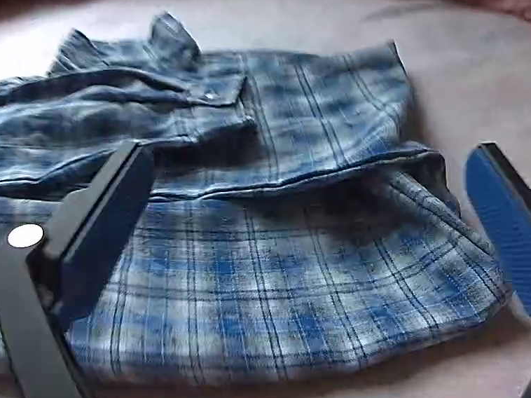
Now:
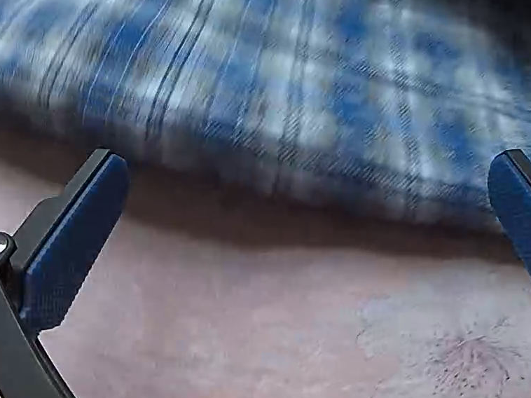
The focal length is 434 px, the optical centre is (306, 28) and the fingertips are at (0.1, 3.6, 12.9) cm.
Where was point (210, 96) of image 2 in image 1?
[141, 340]
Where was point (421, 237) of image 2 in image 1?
[301, 385]
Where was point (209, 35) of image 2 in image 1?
[131, 300]
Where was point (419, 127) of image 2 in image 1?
[279, 323]
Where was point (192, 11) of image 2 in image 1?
[116, 285]
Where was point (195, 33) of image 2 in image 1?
[122, 301]
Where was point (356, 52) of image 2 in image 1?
[229, 285]
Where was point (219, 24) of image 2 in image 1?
[135, 291]
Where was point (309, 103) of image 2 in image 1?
[201, 329]
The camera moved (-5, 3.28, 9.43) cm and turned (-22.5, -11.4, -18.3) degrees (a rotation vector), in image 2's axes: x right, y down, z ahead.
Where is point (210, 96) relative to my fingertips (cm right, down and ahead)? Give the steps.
Match in image 1: (141, 340)
Lens distortion: too large to triangulate
Estimated depth ~ 14.3 cm
Right of the camera = (x - centre x) * depth / focal length = (210 - 306) * 14.3 / 434 = -3.2 cm
Down from the camera = (y - centre y) * depth / focal length = (96 - 28) * 14.3 / 434 = 2.2 cm
Offset = (right, down, depth) - fingertips = (-3.2, 2.2, 14.3) - (0.1, 3.6, 12.9) = (-3.3, -1.4, 1.4) cm
Between the fingers? no
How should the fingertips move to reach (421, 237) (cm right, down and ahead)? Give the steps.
Match in image 1: (301, 385)
Lens distortion: too large to triangulate
Estimated depth ~ 13.7 cm
Right of the camera ~ 4.1 cm
Down from the camera ~ 7.4 cm
Offset = (right, down, depth) - fingertips = (4.1, 7.4, 13.7) - (0.1, 3.6, 12.9) = (4.0, 3.8, 0.8) cm
Between the fingers? no
